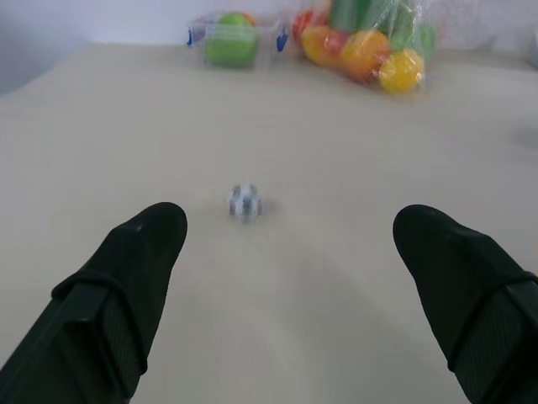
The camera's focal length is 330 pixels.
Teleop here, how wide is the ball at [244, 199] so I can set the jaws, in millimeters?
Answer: roughly 23 mm
